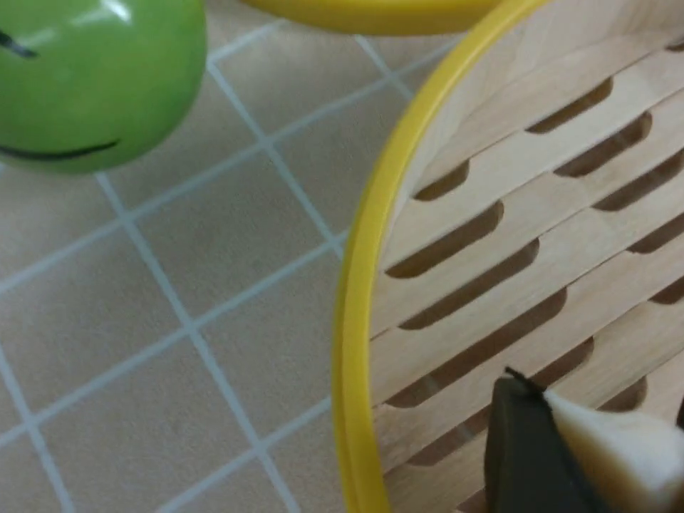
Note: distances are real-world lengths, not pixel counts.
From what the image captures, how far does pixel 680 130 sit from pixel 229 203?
131 mm

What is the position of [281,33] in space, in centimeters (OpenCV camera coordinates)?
(-2.0, -7.5, 21.8)

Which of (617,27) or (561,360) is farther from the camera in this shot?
(617,27)

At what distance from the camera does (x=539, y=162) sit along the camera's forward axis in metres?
0.174

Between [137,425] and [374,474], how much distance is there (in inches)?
3.42

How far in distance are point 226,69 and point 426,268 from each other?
0.100m

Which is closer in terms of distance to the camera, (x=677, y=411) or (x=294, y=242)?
(x=677, y=411)

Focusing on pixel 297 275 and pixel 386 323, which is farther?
pixel 297 275

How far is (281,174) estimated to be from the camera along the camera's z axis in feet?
0.655

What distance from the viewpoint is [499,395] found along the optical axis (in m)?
0.109

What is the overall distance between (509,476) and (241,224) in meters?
0.127

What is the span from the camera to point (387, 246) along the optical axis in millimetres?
164

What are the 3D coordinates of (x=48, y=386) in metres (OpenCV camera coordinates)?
(-0.080, 0.036, 0.179)

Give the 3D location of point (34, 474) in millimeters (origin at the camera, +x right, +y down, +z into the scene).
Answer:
(-80, 57, 171)

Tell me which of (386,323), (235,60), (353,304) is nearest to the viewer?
(353,304)

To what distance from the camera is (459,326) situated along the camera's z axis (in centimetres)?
15.8

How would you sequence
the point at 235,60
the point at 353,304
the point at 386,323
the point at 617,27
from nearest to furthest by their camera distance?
the point at 353,304, the point at 386,323, the point at 617,27, the point at 235,60

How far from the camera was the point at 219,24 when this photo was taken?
0.220 metres

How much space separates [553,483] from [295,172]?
0.443 feet

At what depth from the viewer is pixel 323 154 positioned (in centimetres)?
20.1

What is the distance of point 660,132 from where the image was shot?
17.8cm

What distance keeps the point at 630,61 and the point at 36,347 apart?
0.187 metres

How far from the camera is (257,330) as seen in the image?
0.182 metres
